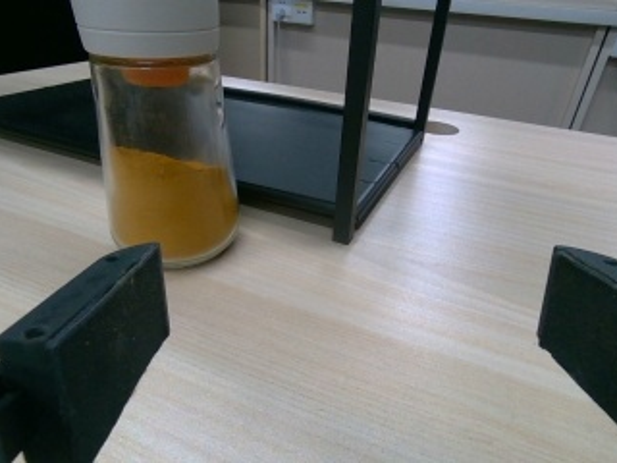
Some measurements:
Measure the surface at (x=575, y=85) to the surface at (x=448, y=35), straight line. [inches] No need to be exact. Say it as you would aloud.
Answer:
Seventeen inches.
How far away from the viewer does the orange-powder jar located at (x=164, y=145) sit, in inches? No need to be exact. Say it as you would aloud.
Answer:
Nine inches.
Can you tell if the rack leg located at (x=351, y=120) is more than 5 inches away from the camera?
Answer:
Yep.
how about the surface at (x=355, y=411), is it farther than 10 inches from the camera
Answer:
Nope.
Along the viewing direction, how far away is the surface at (x=594, y=149), in inches? No need to be exact. Say it as you would aloud.
Answer:
Nineteen inches.
Please report the distance between the lens and the surface at (x=60, y=161). [inches] No need to be exact. Say it as you would aloud.
Answer:
Fifteen inches.
Does the gap between the lens and the surface at (x=448, y=35) exceed 91 inches?
Answer:
Nope.
